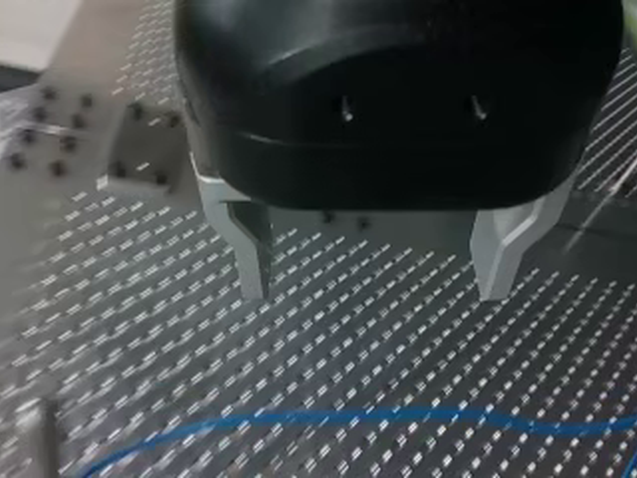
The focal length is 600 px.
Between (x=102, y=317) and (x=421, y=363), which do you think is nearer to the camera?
(x=102, y=317)

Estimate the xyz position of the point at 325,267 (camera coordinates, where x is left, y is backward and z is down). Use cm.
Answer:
(-0.5, -46.6, 2.2)

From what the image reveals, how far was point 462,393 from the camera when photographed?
41.6 cm

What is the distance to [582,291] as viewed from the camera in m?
0.53

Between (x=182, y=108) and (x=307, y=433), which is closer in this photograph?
(x=307, y=433)

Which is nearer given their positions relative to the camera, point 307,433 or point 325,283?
point 307,433

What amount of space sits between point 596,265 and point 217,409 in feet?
1.25

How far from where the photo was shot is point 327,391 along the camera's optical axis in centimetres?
38.8

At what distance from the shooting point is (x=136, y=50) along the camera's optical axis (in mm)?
602

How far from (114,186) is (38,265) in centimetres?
9.2

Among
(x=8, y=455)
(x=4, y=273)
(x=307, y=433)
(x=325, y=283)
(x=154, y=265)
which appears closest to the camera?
(x=8, y=455)

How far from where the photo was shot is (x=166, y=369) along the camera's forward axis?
37.0 centimetres

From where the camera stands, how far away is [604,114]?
783 millimetres

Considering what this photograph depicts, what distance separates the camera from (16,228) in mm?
416

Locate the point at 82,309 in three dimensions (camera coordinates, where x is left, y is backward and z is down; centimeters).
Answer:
(14.9, -38.5, 4.5)

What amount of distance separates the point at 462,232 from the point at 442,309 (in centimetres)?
9.9

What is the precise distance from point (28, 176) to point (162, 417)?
8.61 inches

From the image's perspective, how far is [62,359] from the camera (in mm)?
358

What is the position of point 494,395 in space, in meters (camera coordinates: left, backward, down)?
(-0.125, -0.424, 0.111)

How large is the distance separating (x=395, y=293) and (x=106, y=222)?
0.723ft

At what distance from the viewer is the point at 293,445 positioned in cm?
35.7

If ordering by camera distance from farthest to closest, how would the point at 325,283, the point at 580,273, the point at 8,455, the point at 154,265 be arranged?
the point at 580,273, the point at 325,283, the point at 154,265, the point at 8,455

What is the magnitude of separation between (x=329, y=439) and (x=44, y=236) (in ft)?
0.77
